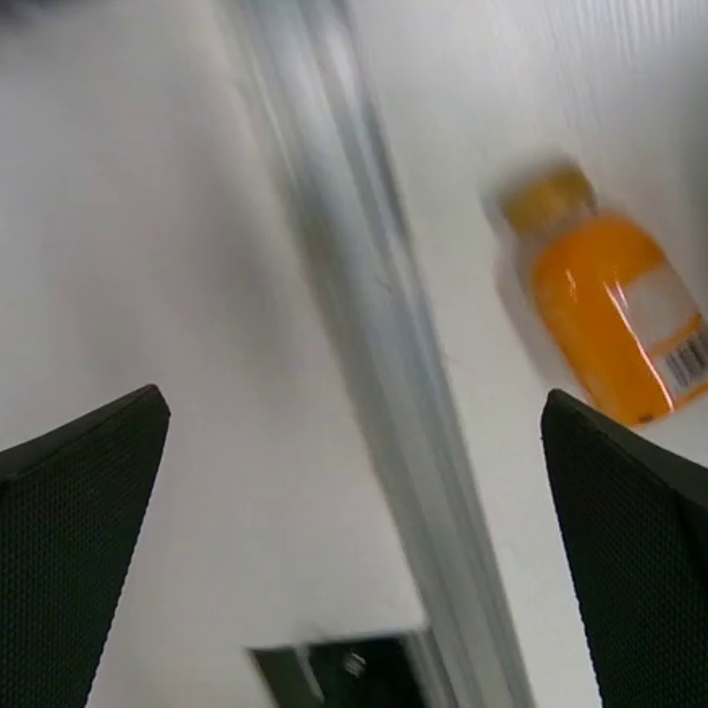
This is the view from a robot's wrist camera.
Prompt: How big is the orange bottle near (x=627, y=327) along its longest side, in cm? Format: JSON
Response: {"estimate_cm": 10.8}

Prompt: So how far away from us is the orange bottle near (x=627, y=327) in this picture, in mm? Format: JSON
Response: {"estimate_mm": 249}

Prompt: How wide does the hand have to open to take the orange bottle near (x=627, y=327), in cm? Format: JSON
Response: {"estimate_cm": 5.4}

